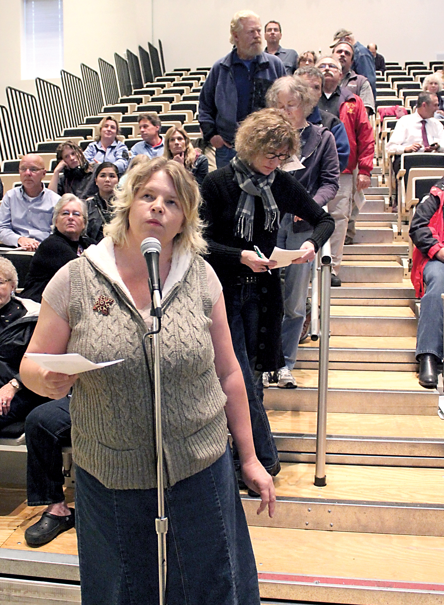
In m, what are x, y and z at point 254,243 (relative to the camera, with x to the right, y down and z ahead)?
(0.10, -0.19, 2.06)

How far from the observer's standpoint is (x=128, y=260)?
1219 millimetres

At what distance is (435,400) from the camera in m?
2.78

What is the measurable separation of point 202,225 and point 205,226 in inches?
2.0

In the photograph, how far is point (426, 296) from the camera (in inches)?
120

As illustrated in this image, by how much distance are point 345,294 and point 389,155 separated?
1.99 meters

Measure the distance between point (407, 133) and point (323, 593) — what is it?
13.0 feet

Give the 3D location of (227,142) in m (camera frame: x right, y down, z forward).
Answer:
(0.03, -0.75, 3.09)

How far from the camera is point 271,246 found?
83.1 inches

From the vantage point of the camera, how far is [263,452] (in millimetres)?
2250

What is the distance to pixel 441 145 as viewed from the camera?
16.4ft

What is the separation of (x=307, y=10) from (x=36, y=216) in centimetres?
937

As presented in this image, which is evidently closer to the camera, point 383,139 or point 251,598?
point 251,598

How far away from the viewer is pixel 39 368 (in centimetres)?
111

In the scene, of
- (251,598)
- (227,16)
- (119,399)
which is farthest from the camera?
(227,16)

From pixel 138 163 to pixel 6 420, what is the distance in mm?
1443

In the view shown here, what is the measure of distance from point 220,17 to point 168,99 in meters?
3.78

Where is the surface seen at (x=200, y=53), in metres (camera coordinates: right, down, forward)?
(-0.40, -4.55, 12.09)

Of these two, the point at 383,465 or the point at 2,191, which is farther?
the point at 2,191

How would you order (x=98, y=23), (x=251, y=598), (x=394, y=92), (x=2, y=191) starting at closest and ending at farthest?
(x=251, y=598), (x=2, y=191), (x=394, y=92), (x=98, y=23)

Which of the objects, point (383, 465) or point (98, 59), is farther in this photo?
point (98, 59)

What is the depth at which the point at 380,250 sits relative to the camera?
4375 millimetres

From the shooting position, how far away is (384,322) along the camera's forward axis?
11.2ft
